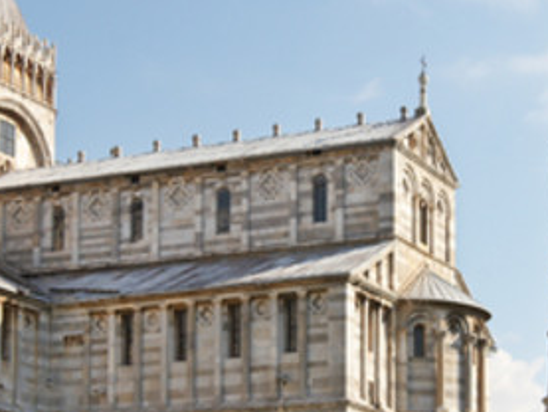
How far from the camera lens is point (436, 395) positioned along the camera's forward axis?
175ft

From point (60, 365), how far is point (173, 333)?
13.8 feet

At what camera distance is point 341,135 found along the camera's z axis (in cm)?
5680

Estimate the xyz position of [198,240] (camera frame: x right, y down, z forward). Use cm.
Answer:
(-251, 116, 5691)

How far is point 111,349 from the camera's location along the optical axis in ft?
176

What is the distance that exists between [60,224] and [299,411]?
1318 cm

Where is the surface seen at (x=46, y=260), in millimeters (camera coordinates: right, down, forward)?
(-7836, 1883, 59018)

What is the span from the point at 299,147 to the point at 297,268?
532 cm

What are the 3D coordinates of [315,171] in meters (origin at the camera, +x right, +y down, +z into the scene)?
(1.37, -1.14, 55.87)

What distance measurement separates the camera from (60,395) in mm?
54184

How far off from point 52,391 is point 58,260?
6.03 m

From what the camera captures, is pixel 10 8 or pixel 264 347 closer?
pixel 264 347

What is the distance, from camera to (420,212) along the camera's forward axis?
186 feet

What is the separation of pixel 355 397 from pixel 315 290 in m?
3.42

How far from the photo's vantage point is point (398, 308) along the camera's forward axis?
5367 centimetres

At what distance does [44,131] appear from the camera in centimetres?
6546

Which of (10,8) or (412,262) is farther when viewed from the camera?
(10,8)

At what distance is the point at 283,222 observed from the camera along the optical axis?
55.9 meters

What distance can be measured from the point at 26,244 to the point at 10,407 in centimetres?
838

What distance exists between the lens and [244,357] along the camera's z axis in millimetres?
51476

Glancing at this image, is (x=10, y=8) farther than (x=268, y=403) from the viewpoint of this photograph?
Yes
